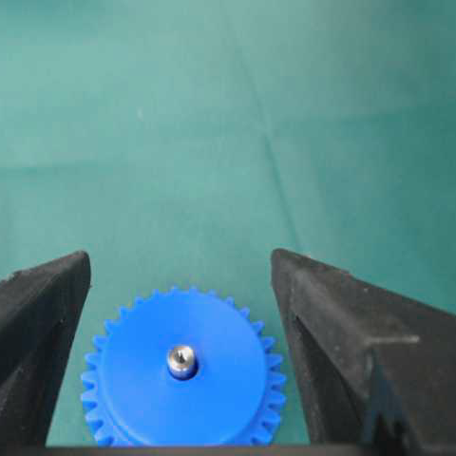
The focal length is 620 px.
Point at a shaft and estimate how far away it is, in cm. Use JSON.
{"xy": [181, 359], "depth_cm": 24.5}
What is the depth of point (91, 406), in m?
0.26
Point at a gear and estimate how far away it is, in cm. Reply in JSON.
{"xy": [265, 400], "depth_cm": 24.6}
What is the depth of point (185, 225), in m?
0.34
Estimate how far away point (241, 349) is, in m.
0.25
